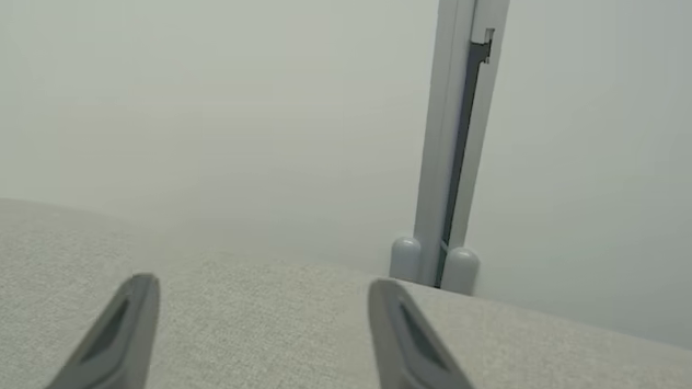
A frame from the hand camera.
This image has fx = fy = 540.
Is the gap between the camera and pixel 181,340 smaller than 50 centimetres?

Yes

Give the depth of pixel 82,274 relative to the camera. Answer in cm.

40.8 centimetres

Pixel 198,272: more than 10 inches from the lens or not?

Yes

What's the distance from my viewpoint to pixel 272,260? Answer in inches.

18.0 inches

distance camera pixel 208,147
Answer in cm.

79.6 centimetres

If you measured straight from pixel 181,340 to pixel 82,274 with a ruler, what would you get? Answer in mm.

135 millimetres

